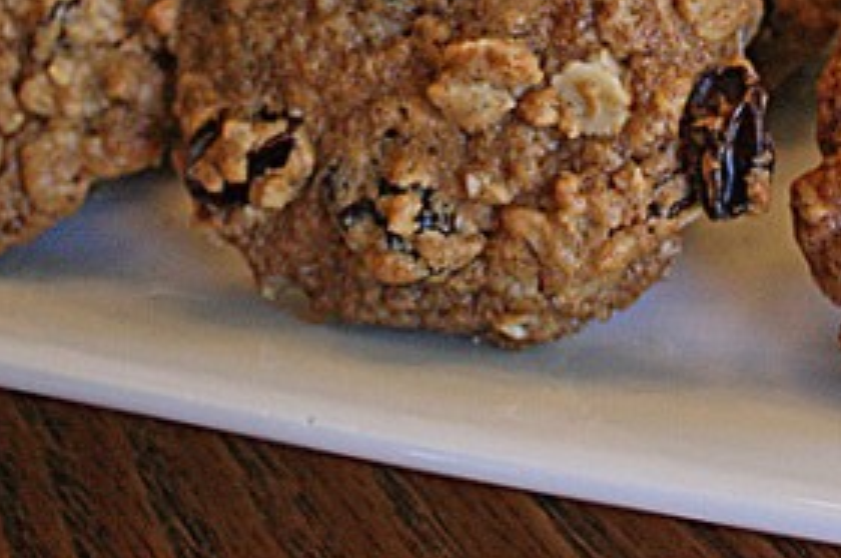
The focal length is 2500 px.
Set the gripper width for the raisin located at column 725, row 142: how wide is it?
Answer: 0.010 meters
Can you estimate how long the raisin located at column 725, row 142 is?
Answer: 0.016 meters
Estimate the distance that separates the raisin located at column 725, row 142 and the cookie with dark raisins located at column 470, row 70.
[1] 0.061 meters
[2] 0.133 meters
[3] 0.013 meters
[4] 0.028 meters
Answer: 4
